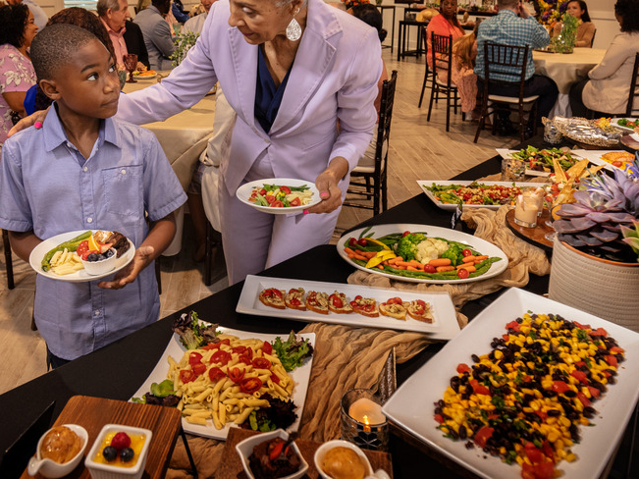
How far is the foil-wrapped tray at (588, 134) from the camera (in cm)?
264.6
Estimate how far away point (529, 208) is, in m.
1.78
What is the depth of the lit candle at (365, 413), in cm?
100.6
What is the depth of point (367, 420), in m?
0.99
